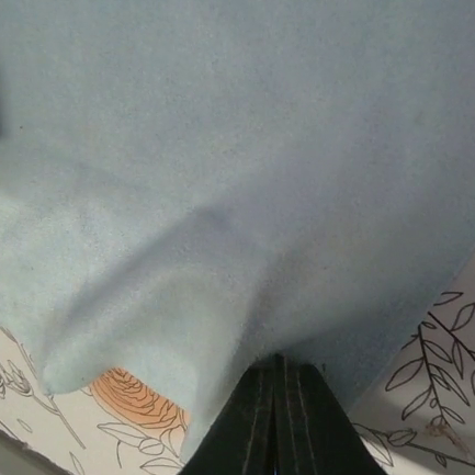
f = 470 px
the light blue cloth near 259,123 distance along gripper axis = 0.007 m.
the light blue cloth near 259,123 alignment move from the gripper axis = 0.005 m to the left, then 0.053 m up.
